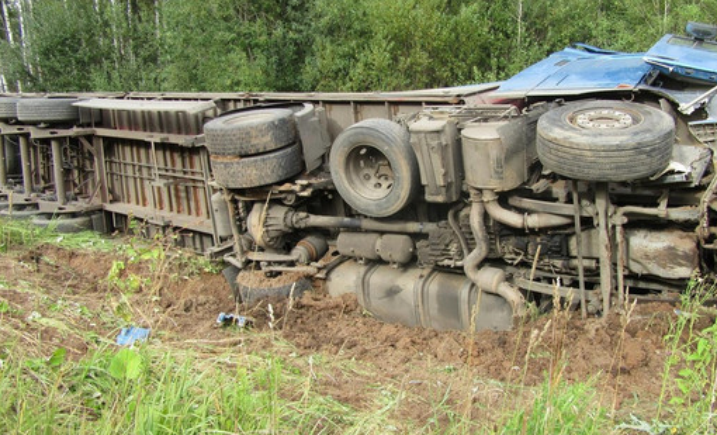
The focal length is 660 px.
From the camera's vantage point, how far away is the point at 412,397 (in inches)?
134

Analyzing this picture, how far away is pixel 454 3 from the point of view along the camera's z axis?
12737mm

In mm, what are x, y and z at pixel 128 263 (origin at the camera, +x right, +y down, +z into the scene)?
(-2603, 525, 7626)

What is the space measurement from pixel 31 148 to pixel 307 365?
832 cm

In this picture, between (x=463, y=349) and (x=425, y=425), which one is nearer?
(x=425, y=425)

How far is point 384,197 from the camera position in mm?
5451

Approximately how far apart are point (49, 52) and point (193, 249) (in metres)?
13.8

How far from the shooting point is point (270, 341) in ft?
15.6

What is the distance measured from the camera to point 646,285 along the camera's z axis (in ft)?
15.2

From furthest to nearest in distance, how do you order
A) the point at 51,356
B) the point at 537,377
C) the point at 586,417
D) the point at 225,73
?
the point at 225,73 → the point at 537,377 → the point at 51,356 → the point at 586,417

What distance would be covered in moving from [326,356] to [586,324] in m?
1.84

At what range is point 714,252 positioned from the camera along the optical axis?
443 cm

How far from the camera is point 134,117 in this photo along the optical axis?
28.8 feet

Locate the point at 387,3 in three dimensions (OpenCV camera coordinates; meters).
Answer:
(0.56, -4.10, 12.59)

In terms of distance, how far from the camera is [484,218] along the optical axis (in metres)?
5.14

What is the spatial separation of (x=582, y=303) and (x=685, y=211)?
0.98 meters

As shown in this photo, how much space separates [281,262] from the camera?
6588mm

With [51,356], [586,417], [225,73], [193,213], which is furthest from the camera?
[225,73]

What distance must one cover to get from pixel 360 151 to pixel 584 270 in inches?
81.0

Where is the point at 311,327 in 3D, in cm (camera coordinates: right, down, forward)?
(-40, 94, 568)

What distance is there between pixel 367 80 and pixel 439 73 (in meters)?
1.61
